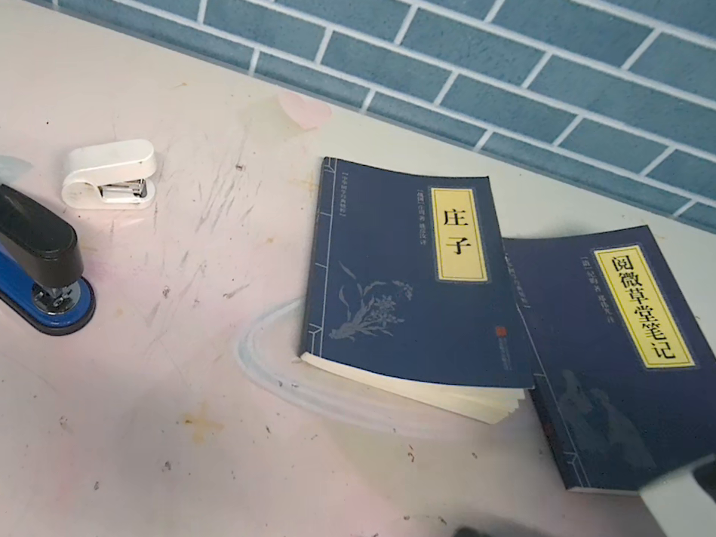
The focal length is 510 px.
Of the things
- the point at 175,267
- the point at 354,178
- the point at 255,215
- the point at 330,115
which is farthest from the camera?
the point at 330,115

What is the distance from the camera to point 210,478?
25.9 cm

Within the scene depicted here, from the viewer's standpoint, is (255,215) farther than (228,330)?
Yes

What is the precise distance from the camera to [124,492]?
23.5cm

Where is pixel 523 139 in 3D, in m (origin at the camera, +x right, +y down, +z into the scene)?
(0.153, -0.119, 0.569)

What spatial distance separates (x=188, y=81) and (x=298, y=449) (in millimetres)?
312

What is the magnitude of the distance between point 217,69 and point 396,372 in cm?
30.6

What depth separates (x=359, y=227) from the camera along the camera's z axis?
39.3 centimetres

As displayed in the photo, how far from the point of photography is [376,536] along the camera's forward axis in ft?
0.93

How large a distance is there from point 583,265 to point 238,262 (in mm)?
269

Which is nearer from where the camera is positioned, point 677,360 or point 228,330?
point 228,330

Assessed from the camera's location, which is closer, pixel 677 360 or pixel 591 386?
pixel 591 386

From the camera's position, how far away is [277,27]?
0.48 m

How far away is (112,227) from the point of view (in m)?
0.32

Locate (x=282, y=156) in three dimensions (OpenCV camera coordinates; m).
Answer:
(-0.065, -0.087, 0.422)

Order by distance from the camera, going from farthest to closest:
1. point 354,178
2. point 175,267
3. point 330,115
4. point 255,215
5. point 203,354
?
point 330,115 → point 354,178 → point 255,215 → point 175,267 → point 203,354

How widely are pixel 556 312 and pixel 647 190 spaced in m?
0.25

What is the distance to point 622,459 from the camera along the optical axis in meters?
0.37

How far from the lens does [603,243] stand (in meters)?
0.47

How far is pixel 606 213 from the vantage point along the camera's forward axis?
0.55m

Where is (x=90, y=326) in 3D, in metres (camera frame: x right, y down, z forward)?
(-0.157, 0.034, 0.272)

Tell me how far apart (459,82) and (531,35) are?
6.4cm

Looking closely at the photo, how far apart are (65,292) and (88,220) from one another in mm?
64
